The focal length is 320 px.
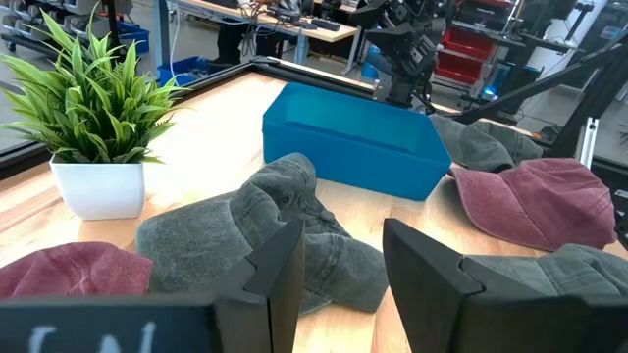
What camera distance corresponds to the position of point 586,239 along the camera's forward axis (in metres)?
0.403

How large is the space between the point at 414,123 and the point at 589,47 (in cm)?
424.9

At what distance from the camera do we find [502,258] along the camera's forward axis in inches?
13.65

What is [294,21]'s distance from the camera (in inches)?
84.74

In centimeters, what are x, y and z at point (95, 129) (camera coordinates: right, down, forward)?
(-17.6, -4.0, 25.1)

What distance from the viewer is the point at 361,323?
0.933 ft

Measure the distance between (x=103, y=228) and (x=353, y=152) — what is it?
293 millimetres

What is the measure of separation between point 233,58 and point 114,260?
2.793 m

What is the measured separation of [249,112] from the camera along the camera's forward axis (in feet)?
1.996

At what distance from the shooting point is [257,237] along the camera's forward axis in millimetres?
275

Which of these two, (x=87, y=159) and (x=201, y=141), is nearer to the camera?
(x=87, y=159)

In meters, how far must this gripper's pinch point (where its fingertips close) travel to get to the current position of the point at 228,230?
0.191

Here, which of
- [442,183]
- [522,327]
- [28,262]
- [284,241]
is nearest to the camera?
[522,327]

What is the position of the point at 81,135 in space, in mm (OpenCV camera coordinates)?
(-184, -34, 247)

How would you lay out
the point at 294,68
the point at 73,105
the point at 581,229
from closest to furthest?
the point at 73,105, the point at 581,229, the point at 294,68

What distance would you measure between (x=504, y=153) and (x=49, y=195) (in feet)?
2.154

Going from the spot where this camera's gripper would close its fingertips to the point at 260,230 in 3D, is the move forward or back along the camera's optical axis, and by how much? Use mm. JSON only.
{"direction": "forward", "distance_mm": 168}

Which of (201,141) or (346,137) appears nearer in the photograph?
(201,141)

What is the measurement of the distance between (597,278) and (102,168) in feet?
1.467

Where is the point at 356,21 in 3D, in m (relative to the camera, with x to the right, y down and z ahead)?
(0.069, -0.274, 0.545)

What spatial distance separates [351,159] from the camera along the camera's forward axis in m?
0.428

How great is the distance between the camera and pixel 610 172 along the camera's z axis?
674mm

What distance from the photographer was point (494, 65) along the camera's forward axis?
130.21 inches

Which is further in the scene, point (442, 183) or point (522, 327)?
point (442, 183)

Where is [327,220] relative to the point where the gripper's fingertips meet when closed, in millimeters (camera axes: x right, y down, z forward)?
(2, 28, 258)

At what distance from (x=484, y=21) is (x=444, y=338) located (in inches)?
157.46

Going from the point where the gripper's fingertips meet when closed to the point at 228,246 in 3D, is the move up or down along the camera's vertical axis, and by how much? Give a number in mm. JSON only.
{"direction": "down", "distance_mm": 38}
